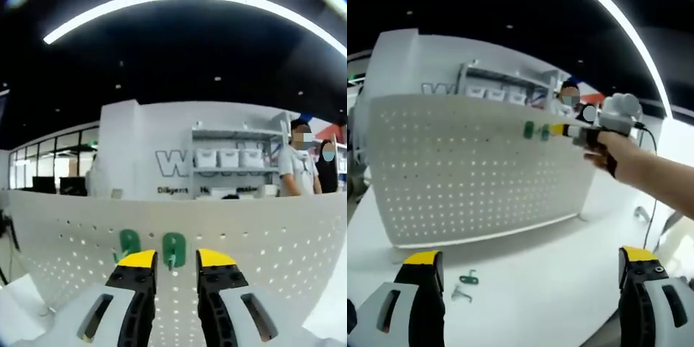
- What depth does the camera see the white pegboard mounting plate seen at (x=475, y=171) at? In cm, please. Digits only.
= 34.5
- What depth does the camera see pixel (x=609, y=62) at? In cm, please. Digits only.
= 223.2
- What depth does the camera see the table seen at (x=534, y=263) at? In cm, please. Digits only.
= 36.5
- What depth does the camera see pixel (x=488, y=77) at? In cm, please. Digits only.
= 226.3
